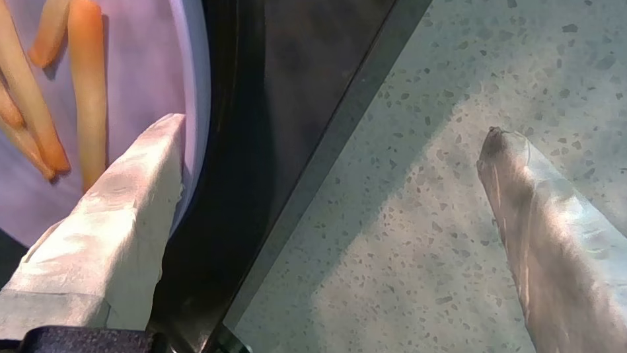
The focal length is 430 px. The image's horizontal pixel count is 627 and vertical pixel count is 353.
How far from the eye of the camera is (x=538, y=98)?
0.15 m

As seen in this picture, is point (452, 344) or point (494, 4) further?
point (452, 344)

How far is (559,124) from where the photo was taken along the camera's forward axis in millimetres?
147

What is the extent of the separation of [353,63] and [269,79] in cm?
3.0

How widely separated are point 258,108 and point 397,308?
0.437ft

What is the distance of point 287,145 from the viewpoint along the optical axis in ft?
0.45

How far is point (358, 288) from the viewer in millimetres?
226

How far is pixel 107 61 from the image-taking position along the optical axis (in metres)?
0.15

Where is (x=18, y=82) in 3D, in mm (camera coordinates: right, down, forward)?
(-120, -38, 166)

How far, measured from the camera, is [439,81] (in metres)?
0.16

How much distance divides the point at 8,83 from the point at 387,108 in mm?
157

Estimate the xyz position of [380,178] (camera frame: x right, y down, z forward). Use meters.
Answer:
(0.029, 0.001, 0.192)

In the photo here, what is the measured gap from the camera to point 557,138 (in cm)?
14.9

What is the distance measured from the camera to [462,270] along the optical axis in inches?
7.50

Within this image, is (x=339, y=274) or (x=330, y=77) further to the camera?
(x=339, y=274)

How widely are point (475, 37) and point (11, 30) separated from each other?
178 mm

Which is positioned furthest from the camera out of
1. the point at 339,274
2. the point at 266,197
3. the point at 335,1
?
the point at 339,274

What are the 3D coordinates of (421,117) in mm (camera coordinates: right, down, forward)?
(43, -24, 170)

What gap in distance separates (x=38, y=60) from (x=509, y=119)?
0.599ft

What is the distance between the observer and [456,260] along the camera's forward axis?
19.0cm

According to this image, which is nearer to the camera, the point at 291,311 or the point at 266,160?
the point at 266,160

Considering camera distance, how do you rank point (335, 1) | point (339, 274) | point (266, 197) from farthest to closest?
point (339, 274) > point (266, 197) > point (335, 1)

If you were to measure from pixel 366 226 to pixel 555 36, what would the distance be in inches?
4.38
